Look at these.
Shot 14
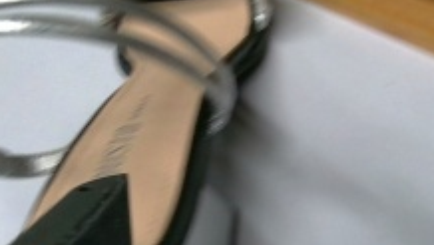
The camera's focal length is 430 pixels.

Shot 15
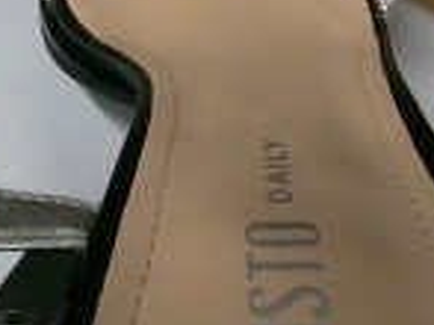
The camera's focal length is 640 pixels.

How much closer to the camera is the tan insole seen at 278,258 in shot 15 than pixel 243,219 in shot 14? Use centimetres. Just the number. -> 9.0
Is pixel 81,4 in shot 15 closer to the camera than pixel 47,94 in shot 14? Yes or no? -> Yes.
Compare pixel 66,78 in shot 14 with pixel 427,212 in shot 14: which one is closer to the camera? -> pixel 427,212 in shot 14
